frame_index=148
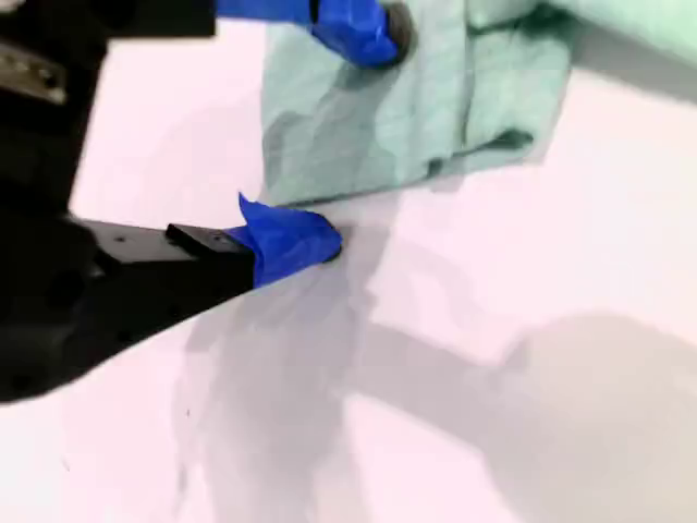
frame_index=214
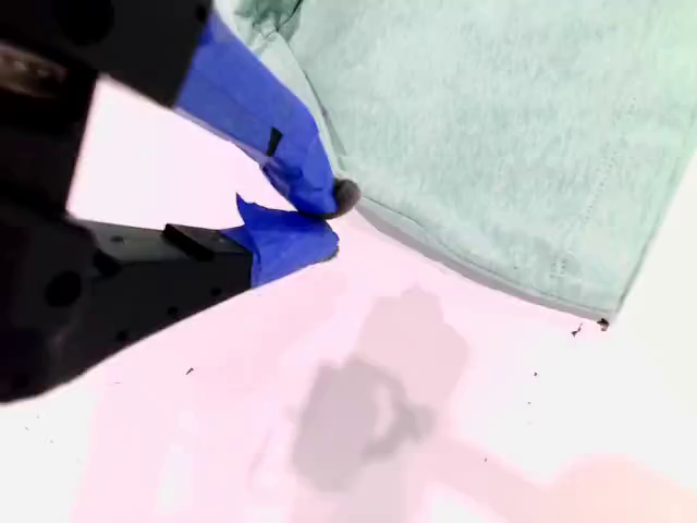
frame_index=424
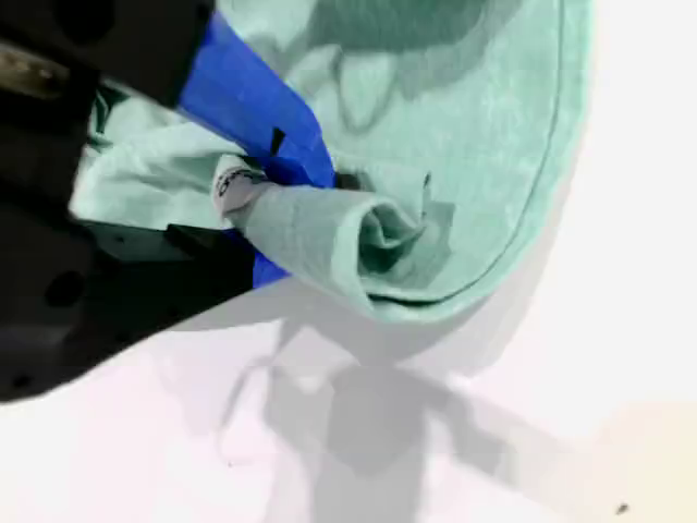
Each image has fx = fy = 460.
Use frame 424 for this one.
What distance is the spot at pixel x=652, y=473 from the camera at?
approximately 100 millimetres
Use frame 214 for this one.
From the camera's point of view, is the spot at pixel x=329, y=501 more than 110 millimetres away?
yes
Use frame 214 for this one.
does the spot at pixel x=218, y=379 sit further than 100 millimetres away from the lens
yes
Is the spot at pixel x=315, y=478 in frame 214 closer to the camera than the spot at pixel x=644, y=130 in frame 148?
no
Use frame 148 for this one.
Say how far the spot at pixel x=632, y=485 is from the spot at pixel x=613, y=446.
approximately 6 millimetres
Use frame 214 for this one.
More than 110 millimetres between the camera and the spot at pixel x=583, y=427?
yes
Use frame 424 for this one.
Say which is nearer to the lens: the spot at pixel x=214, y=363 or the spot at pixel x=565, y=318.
the spot at pixel x=565, y=318
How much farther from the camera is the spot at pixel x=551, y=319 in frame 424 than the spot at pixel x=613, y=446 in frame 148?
41 millimetres
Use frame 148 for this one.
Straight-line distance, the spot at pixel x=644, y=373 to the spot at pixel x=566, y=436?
approximately 17 millimetres
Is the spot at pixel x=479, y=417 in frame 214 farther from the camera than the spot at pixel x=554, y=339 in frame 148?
yes
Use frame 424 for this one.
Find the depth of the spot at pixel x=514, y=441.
approximately 115 millimetres
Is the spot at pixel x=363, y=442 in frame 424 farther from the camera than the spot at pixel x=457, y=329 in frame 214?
no
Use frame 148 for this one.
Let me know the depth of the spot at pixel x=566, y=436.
approximately 78 millimetres
